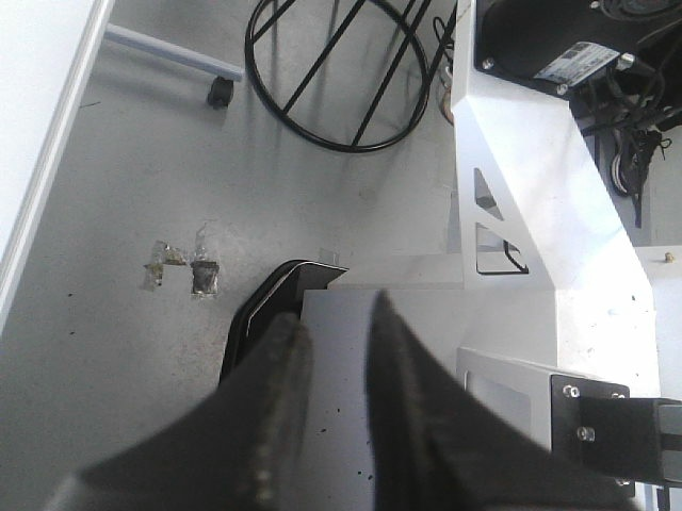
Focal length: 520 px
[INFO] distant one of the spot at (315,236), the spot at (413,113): spot at (413,113)
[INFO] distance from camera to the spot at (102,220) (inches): 38.5
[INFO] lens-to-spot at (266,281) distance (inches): 40.9
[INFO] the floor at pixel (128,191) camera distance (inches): 39.7
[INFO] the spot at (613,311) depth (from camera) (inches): 20.1
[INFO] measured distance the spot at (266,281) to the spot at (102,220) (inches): 12.8
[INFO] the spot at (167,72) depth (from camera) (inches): 43.5
